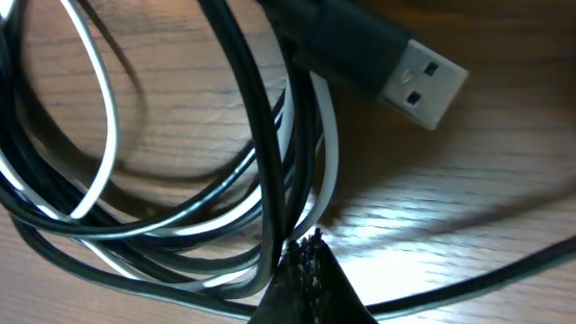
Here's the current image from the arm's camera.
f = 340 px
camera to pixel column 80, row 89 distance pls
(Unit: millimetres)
Estimated at 114 mm.
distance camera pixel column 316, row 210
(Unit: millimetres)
The depth is 98 mm.
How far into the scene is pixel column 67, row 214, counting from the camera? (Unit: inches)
It's 4.8 in away.
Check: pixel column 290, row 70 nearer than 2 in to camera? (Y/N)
N
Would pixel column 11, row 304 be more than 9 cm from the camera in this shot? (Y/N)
Y
